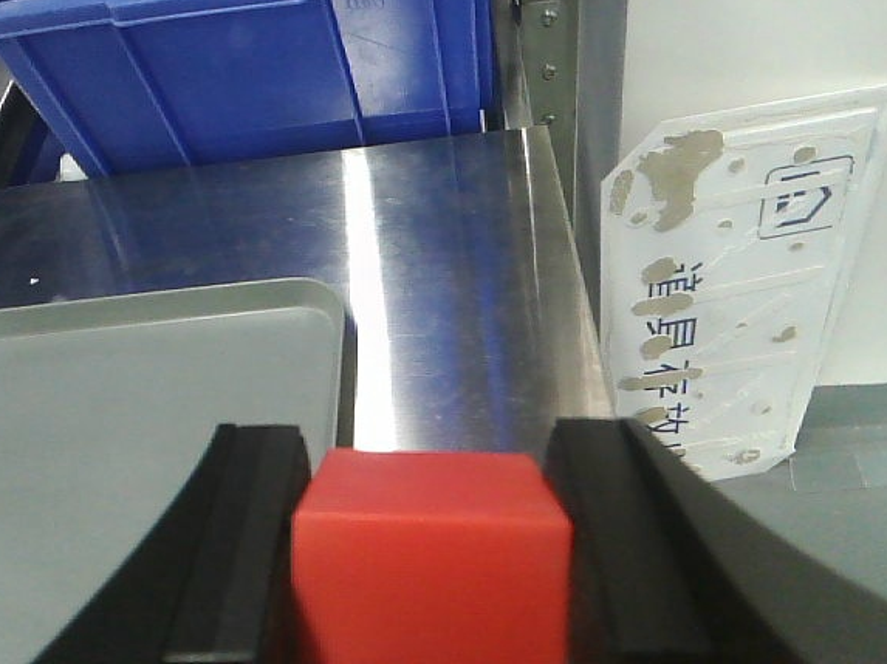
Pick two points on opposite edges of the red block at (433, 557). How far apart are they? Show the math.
True size: about 3.2 cm
Endpoints: (293, 557), (568, 557)
Apparent size = 568 - 293 = 275 px
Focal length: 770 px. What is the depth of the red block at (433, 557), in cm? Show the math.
Depth = focal length * true size / apparent size = 770 * 3.2 / 275 = 9.0 cm
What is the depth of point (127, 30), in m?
0.49
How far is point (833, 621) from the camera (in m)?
0.07
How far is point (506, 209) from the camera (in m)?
0.49
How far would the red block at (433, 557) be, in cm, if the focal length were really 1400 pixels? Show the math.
Depth = focal length * true size / apparent size = 1400 * 3.2 / 275 = 16.3 cm
